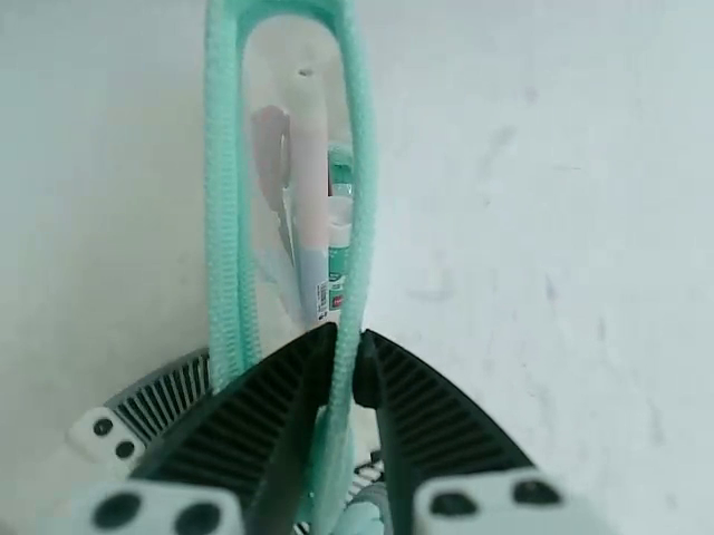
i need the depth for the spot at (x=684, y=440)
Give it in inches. 11.1
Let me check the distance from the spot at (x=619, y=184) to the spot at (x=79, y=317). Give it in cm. 34.1
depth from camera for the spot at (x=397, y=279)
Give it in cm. 30.6
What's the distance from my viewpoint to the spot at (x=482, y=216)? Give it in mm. 303
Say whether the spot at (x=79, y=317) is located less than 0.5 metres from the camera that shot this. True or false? True.
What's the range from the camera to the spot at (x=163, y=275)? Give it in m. 0.322
